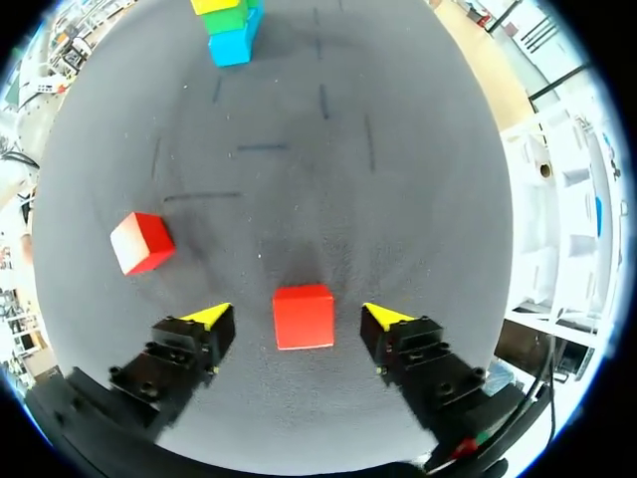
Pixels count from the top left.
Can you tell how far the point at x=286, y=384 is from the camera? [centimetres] 12.9cm.
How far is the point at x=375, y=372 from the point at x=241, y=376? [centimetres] 10.4cm.
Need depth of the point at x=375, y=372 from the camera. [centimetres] 13.2cm.
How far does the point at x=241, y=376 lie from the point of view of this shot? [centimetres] 12.7cm.
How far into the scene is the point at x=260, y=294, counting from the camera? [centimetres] 12.9cm.
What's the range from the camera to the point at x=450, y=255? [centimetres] 13.6cm.
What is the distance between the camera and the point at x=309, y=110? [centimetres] 13.3cm.
